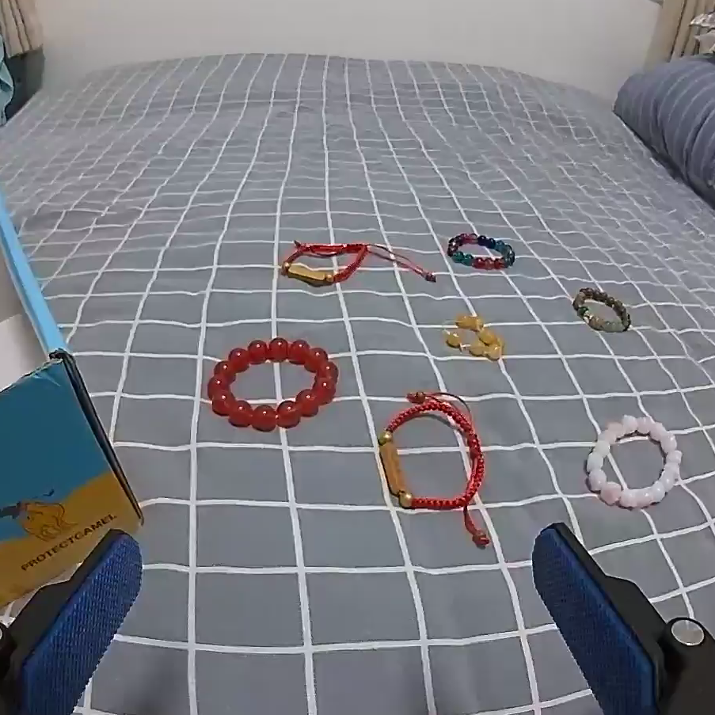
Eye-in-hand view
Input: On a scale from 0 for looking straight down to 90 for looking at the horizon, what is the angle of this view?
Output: 49°
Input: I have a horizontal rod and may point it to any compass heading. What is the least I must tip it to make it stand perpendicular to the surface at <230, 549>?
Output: 90°
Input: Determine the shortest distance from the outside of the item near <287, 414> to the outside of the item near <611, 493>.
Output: 0.157 m
